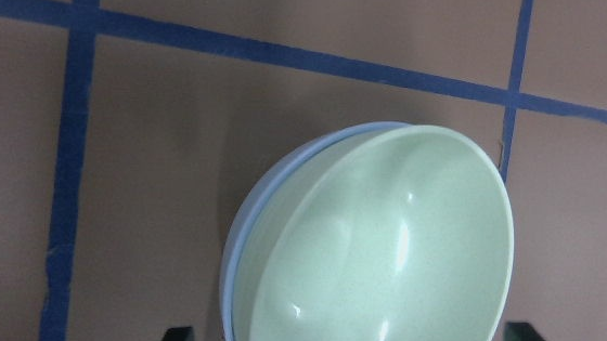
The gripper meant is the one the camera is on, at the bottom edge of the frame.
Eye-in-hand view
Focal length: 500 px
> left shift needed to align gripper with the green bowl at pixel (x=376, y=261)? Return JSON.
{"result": false}
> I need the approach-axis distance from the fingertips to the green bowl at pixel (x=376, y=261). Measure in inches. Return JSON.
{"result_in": 3.9}
